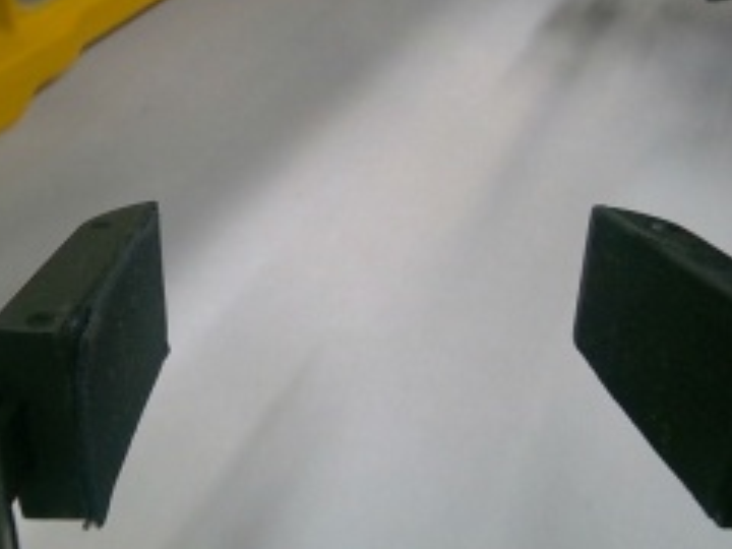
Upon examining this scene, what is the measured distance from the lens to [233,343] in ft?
0.587

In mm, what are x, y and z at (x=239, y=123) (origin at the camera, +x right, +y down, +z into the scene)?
(-45, -53, 228)

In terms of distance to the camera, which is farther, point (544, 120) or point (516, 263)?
point (544, 120)

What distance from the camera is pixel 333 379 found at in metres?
0.181

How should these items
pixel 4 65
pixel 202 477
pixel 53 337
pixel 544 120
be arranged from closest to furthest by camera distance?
pixel 53 337 < pixel 202 477 < pixel 4 65 < pixel 544 120

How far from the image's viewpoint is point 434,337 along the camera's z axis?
19.8 centimetres

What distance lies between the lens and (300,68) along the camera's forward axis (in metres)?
0.255

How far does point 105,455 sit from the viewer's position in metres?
0.076

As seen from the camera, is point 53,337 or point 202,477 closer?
point 53,337

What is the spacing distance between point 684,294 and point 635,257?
0.034 ft

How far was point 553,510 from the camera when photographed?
17.7cm

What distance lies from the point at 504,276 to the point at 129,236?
154 mm

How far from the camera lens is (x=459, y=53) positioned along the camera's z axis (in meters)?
0.289

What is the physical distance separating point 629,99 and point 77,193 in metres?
0.236

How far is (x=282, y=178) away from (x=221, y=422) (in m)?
0.088

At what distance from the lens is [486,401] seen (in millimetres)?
191

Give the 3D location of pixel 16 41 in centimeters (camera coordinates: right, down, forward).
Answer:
(-10.6, -7.1, 18.8)

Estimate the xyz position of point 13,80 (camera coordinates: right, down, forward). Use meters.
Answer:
(-0.106, -0.058, 0.187)

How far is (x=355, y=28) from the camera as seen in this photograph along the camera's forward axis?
280mm

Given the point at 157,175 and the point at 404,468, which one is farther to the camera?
the point at 157,175

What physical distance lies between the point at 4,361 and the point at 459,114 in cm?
22.3

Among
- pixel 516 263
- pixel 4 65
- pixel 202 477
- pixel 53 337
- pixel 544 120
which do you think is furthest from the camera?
pixel 544 120

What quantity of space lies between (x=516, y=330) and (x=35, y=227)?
146mm
